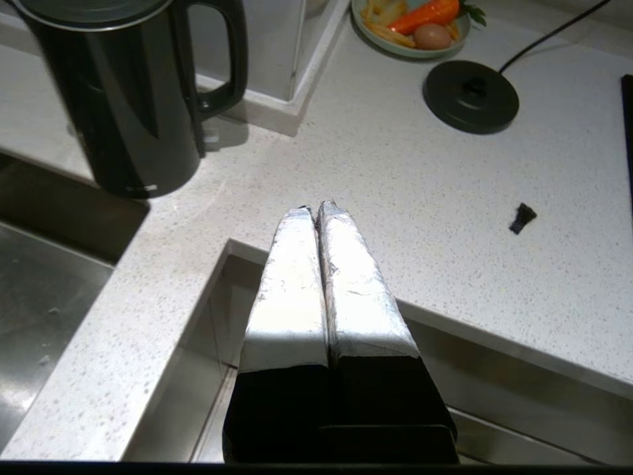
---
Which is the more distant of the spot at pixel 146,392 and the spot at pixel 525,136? The spot at pixel 525,136.
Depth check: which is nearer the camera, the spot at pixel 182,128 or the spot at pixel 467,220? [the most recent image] The spot at pixel 182,128.
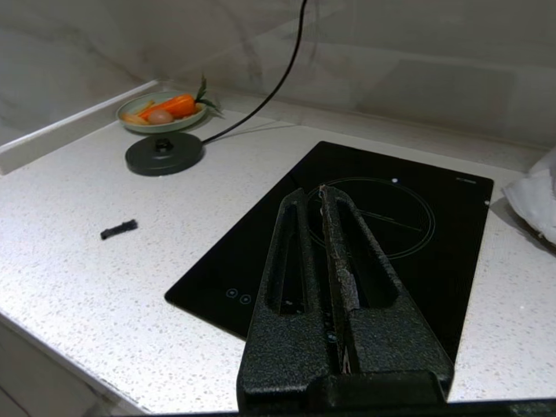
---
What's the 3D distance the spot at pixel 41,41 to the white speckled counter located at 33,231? 35.7 centimetres.
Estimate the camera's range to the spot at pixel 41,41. 66.0 centimetres.
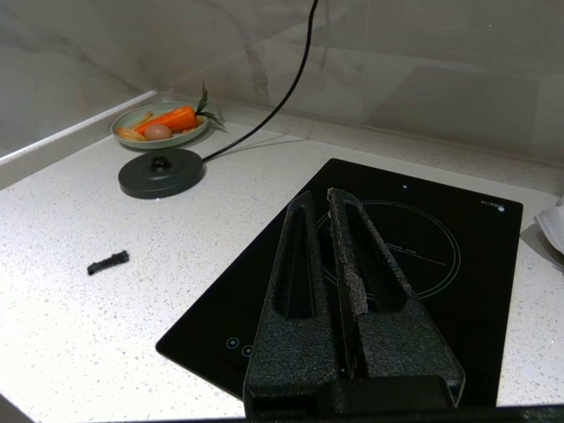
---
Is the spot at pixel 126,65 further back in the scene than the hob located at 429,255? Yes.
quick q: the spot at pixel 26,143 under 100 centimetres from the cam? Yes.
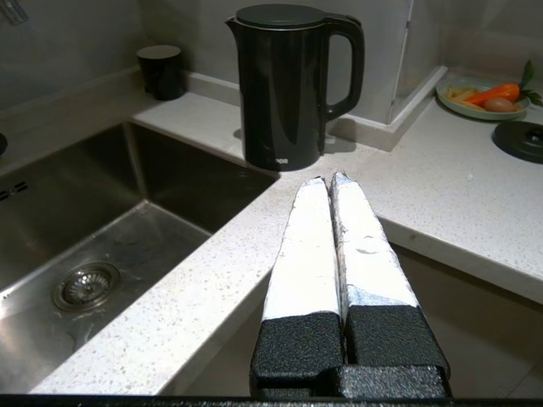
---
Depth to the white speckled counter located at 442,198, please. 54.4 centimetres.
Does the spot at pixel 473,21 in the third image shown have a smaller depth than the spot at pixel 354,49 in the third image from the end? Yes.
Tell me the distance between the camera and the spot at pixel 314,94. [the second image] 72.1 centimetres.
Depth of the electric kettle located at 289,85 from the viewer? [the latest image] 51.1 centimetres.
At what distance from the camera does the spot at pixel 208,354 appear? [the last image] 38.0 centimetres.
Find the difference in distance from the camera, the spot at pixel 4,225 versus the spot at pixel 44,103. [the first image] 12.8 centimetres.
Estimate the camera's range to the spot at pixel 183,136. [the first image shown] 44.3 centimetres.
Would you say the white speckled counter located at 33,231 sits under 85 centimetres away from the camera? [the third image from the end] Yes.
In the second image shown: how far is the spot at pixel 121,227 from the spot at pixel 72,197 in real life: 13.4 centimetres.
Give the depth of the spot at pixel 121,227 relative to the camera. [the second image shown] 52.4 centimetres.
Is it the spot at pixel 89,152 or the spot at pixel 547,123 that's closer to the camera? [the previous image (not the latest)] The spot at pixel 547,123.
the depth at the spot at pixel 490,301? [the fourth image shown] 48.4 centimetres.
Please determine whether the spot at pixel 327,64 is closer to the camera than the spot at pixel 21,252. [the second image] No.
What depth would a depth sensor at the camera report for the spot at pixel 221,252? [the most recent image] 46.7 centimetres.
